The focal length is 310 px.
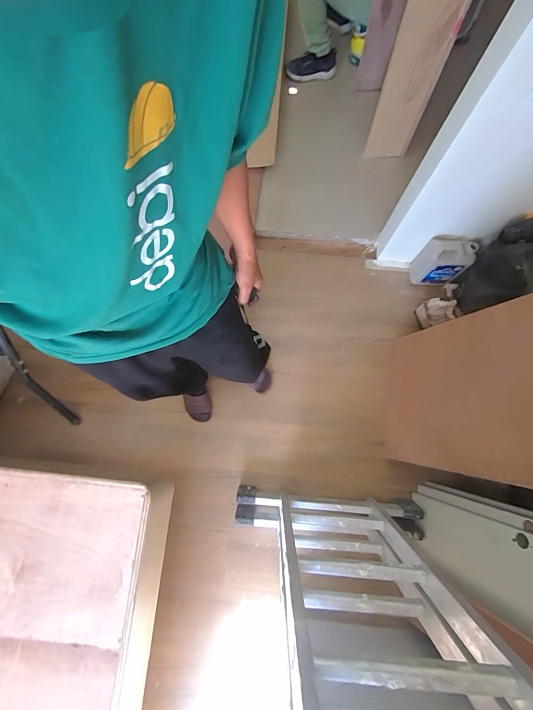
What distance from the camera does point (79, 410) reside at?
4.245 feet

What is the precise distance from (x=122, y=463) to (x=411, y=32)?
1.853 metres

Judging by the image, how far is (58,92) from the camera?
0.590 feet

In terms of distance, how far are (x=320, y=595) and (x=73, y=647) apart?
62.3 centimetres

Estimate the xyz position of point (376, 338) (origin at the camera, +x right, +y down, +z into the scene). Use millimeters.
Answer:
(488, -73, 1381)

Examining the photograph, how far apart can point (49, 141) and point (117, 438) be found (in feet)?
4.248

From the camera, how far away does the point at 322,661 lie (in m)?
0.442

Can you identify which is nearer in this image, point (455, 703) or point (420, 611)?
point (455, 703)

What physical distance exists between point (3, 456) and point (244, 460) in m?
0.925

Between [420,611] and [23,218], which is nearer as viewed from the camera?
[23,218]

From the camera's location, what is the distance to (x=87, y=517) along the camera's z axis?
0.823 metres

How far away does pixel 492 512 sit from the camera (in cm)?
90.6

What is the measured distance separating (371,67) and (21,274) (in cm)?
185.9

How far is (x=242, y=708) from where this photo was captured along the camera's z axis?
1165mm

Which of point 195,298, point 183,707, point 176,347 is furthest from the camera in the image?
point 183,707

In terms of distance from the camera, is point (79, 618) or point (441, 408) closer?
point (79, 618)

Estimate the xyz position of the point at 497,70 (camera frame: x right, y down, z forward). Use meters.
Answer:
(0.494, -0.609, 0.669)

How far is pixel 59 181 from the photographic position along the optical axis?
0.758 feet

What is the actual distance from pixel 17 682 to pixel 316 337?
1372mm

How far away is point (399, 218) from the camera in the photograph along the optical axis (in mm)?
1171

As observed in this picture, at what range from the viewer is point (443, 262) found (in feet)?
3.997

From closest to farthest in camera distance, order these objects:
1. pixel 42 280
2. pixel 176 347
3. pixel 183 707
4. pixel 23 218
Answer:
pixel 23 218
pixel 42 280
pixel 176 347
pixel 183 707

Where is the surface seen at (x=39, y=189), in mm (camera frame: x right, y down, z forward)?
(-168, -122, 230)
